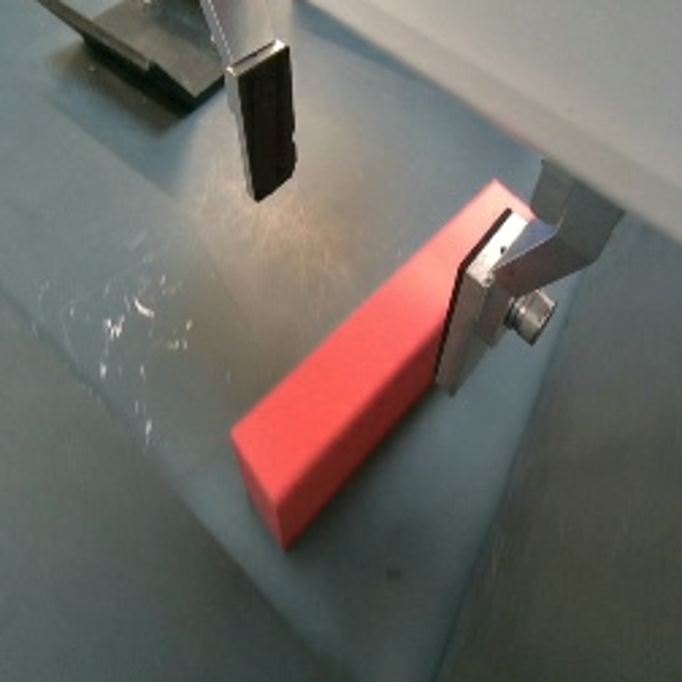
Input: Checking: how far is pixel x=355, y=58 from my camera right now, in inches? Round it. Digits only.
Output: 13
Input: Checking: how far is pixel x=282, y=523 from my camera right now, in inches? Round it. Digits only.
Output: 6
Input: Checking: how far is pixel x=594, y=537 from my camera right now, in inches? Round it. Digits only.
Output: 5
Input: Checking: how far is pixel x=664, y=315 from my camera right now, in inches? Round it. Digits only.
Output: 7
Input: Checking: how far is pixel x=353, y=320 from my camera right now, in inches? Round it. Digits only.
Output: 6
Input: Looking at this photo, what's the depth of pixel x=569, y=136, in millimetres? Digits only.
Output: 65
